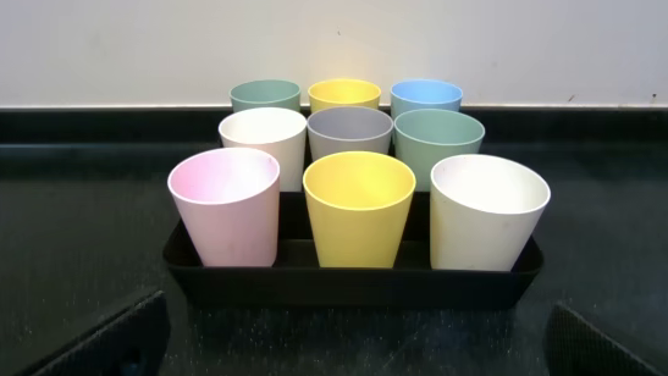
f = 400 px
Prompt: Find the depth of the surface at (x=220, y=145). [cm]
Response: From where the picture was taken, the surface at (x=220, y=145) is about 51.4cm away.

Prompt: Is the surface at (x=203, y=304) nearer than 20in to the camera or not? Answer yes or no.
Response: yes

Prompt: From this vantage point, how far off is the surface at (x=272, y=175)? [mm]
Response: The surface at (x=272, y=175) has a depth from the camera of 289mm.

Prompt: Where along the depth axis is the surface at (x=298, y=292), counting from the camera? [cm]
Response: From the lens, the surface at (x=298, y=292) is about 27.9cm away.

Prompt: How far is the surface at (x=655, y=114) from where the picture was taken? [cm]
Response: The range from the camera to the surface at (x=655, y=114) is 48.5cm.

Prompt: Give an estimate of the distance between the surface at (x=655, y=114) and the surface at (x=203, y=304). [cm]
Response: The estimated distance from the surface at (x=203, y=304) to the surface at (x=655, y=114) is 56.0cm.

